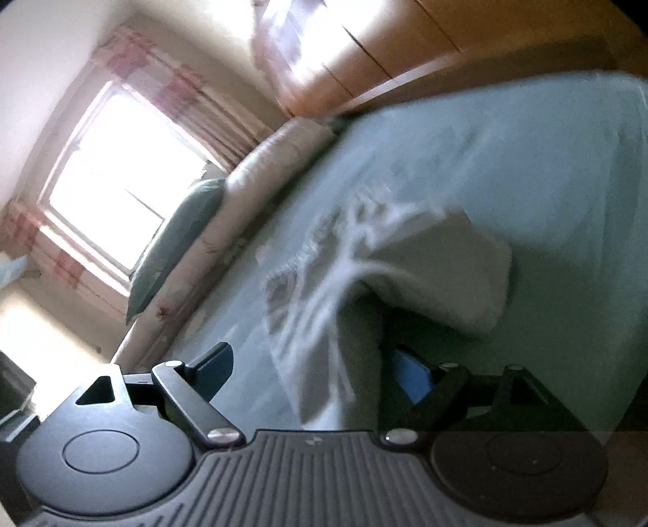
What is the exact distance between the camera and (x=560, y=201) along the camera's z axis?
0.559ft

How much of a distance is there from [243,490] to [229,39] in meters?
2.015

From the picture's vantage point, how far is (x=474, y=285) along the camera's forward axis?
175mm

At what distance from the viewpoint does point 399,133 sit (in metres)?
0.518

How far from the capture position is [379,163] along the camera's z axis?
1.666 ft

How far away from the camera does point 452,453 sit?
0.049 metres

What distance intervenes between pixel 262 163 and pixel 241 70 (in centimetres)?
144.0

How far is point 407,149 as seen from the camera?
0.447 meters

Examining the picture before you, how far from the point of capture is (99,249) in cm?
229.4

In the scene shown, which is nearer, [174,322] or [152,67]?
[174,322]

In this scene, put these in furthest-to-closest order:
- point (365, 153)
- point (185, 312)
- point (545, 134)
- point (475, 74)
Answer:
point (185, 312), point (365, 153), point (475, 74), point (545, 134)

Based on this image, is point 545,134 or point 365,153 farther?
point 365,153

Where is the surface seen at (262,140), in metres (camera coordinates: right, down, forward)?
(-0.407, -1.056, 2.105)

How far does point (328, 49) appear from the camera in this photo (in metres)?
0.654

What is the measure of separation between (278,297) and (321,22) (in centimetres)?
69.5

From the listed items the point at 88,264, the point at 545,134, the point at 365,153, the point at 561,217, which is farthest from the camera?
the point at 88,264

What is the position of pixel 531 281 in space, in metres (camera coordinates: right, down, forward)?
(0.144, 0.001, 0.166)

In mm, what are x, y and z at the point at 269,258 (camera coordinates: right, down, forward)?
(-103, -49, 675)

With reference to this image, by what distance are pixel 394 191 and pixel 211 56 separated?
2.390 meters

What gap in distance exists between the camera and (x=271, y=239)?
0.769 m

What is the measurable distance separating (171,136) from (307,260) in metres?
2.469

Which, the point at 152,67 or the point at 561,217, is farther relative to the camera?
the point at 152,67

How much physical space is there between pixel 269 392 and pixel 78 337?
9.157ft
